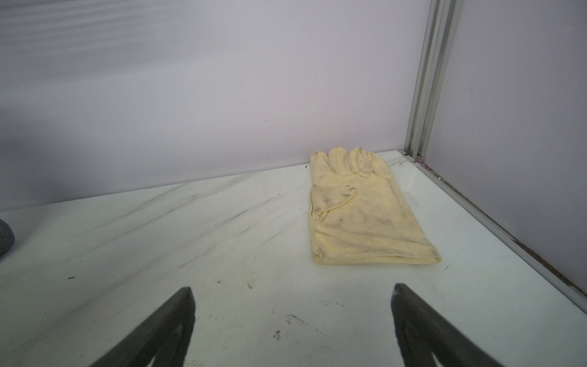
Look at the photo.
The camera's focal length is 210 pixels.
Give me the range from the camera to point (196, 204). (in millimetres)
349
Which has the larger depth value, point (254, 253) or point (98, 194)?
point (98, 194)
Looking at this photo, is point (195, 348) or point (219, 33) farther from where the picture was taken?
point (219, 33)
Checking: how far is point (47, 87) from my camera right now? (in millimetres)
340
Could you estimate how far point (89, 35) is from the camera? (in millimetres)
312
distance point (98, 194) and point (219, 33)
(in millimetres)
379
